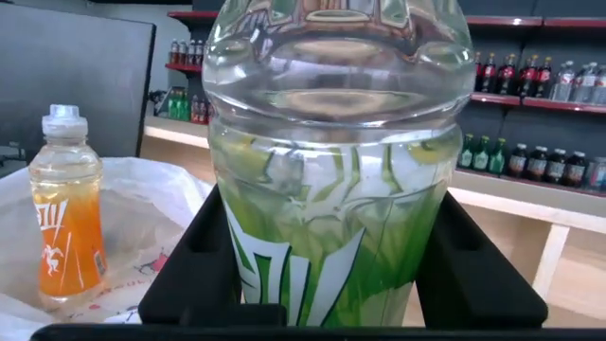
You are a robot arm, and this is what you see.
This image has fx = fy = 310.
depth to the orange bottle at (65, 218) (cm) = 35.0
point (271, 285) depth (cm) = 8.3
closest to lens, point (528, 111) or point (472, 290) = point (472, 290)
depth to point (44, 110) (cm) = 65.4
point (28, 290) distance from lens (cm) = 37.5
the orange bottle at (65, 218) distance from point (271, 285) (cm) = 37.2
